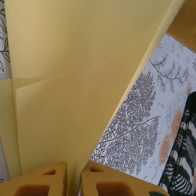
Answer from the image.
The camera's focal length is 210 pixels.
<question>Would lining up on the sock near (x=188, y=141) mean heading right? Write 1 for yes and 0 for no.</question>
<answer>1</answer>
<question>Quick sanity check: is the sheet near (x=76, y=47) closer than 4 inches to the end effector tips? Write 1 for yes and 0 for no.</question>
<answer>1</answer>
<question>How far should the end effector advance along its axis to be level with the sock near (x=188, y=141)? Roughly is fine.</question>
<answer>That'd be 13 centimeters.</answer>
